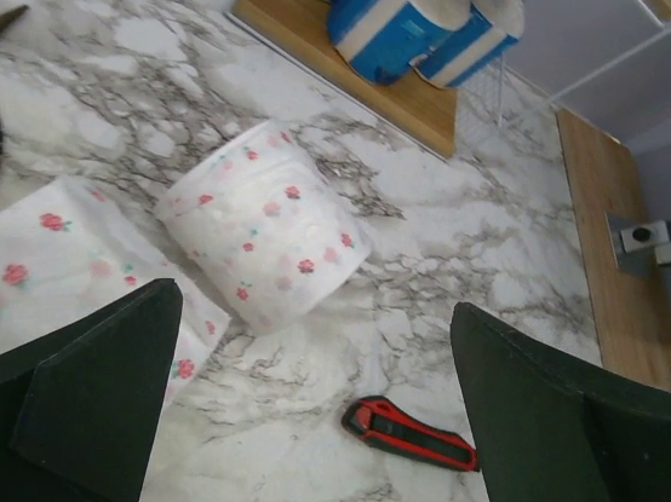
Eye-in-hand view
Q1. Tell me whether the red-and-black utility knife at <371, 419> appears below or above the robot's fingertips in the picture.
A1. Below.

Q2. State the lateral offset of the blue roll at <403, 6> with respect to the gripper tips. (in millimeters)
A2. 74 mm to the right.

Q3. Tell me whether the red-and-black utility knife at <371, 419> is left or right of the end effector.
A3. Right.

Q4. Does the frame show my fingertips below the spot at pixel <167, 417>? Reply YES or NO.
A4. NO.

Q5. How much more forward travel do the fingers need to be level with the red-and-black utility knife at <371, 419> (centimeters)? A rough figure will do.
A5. 7 cm.

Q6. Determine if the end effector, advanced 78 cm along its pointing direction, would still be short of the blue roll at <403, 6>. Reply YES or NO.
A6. NO.

